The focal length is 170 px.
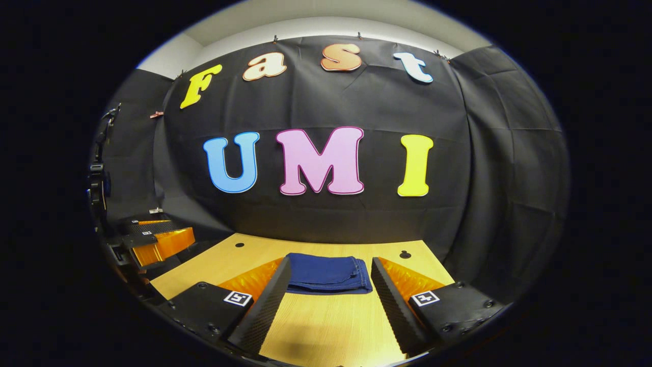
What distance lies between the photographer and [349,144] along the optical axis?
0.572 metres

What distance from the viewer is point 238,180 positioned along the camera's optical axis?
25.28 inches

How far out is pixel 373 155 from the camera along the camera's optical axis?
58.0cm

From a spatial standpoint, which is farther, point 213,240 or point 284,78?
point 213,240

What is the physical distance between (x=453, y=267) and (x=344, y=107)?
1.111 meters

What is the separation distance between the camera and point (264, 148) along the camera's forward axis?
1.995 ft

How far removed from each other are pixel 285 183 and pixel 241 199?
0.254m

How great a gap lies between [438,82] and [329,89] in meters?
0.528

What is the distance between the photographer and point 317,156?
23.30 inches

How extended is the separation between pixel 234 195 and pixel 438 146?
95.9 centimetres

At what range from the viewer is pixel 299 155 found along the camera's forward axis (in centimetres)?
59.5

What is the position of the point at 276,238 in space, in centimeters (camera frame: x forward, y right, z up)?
(77.1, -26.0, -29.9)

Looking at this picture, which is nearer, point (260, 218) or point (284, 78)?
point (284, 78)

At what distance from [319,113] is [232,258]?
0.804 metres

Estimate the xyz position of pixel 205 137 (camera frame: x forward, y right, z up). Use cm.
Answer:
(55.8, -55.5, 25.7)

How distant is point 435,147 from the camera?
22.11 inches

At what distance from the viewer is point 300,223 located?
2.303 feet

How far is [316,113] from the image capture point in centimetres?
54.3

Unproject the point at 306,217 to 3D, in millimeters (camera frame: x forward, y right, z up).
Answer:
(688, -87, -146)

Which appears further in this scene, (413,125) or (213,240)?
(213,240)

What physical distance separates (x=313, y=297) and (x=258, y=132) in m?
0.710
